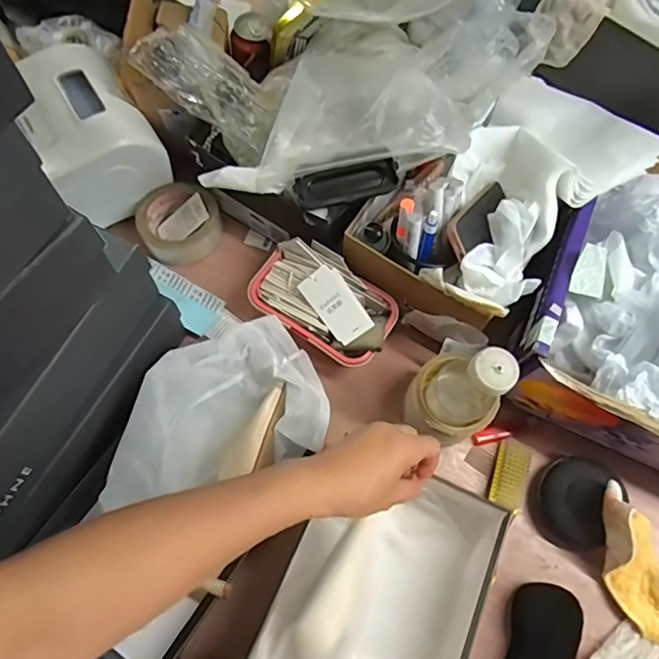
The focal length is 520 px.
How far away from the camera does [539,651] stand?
52.1 cm

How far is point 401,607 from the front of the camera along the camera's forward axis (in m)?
0.52

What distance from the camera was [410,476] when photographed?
0.47 m

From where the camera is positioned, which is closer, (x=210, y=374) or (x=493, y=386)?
(x=493, y=386)

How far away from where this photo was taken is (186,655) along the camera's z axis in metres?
0.52

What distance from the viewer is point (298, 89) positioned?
0.58 m

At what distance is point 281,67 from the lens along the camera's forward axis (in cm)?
65.3

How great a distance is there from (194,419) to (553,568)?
41.7 centimetres

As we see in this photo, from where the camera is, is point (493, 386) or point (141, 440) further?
point (141, 440)

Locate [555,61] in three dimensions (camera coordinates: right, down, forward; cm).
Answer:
(26.7, -31.8, 62.2)

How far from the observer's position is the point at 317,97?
0.58m

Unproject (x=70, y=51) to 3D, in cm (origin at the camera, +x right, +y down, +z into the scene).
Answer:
(-30.4, -32.6, 61.5)

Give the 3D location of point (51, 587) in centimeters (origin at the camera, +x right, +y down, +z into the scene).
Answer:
(-15.0, 13.9, 28.3)

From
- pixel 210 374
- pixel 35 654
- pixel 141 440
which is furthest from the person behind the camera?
pixel 210 374

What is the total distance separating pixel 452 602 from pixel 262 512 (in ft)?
0.95

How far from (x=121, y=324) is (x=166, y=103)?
0.28 metres

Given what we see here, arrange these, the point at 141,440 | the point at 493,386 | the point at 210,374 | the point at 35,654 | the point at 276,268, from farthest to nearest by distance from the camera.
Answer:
the point at 276,268, the point at 210,374, the point at 141,440, the point at 493,386, the point at 35,654

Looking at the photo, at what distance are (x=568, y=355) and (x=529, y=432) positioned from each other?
10.1cm

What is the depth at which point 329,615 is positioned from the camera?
460 millimetres

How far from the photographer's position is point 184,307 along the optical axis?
649mm

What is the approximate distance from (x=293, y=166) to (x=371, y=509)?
0.38 metres

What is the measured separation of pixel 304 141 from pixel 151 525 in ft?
1.41

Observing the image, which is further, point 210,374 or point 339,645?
point 210,374
